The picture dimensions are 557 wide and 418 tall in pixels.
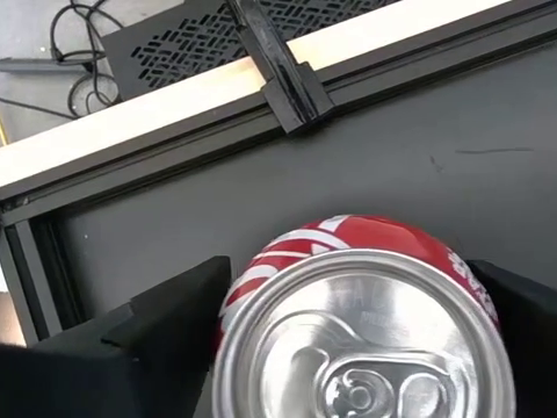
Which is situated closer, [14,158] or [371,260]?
[371,260]

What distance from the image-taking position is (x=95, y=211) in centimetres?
21.7

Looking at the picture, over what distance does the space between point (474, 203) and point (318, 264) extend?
0.486ft

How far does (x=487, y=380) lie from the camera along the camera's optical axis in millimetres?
72

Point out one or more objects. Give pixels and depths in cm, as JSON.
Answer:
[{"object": "red can", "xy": [363, 314], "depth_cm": 7.8}]

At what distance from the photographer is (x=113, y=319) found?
0.071 m

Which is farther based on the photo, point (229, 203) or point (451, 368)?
point (229, 203)

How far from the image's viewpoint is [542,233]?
18.6 centimetres

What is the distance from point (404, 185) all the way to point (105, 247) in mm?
168

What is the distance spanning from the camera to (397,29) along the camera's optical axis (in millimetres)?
183

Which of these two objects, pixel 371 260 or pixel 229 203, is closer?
pixel 371 260

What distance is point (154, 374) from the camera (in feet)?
0.225

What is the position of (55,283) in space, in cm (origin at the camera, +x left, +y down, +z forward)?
(11.3, 3.8, 20.1)

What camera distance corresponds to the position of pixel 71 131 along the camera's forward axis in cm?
20.7

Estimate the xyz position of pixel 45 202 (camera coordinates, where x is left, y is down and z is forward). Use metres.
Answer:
(0.118, -0.003, 0.203)

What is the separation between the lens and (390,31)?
0.184 meters

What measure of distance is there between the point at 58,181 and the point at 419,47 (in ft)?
0.641
